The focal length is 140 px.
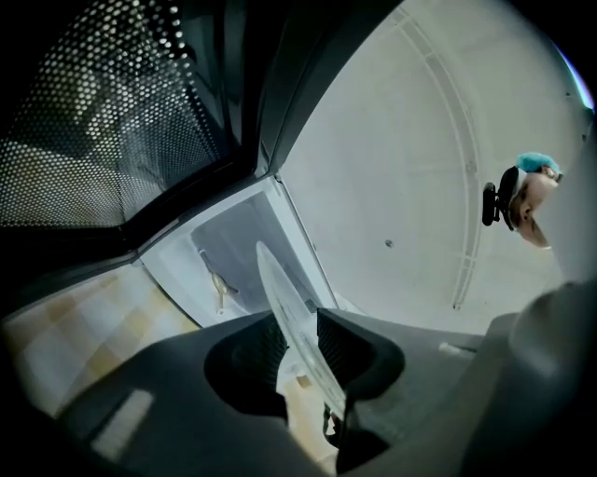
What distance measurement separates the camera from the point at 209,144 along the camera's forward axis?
0.078m

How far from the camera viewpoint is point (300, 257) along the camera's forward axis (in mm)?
231

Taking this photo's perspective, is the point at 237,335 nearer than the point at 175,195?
Yes

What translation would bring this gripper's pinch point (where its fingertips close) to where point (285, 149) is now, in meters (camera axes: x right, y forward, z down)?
(-0.020, 0.002, -0.133)

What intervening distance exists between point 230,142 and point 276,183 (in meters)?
0.105

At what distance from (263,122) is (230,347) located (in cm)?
11.1

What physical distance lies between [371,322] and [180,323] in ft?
0.855

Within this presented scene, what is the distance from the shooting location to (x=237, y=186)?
14.5 centimetres

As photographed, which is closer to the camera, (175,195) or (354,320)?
(354,320)

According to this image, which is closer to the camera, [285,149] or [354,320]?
[354,320]

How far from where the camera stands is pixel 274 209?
0.196 m

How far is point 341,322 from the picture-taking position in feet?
0.232

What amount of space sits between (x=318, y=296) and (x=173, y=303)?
262 mm

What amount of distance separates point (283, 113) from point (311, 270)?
0.223 m

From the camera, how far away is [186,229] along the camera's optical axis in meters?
0.154

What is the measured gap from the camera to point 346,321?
0.070 meters

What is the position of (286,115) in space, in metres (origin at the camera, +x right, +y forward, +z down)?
(-0.007, 0.064, -0.070)

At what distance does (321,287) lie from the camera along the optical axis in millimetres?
264

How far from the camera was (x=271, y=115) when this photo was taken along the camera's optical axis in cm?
5.8

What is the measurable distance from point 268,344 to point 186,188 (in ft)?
0.476

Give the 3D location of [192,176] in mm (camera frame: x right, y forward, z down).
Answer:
(-97, 104, -57)

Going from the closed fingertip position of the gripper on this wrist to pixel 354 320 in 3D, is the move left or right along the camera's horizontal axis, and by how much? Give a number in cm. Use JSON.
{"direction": "right", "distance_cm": 2.3}

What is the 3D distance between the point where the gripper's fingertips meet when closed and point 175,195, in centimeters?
15.5

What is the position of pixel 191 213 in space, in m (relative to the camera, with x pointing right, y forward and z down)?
(-0.121, 0.134, -0.029)
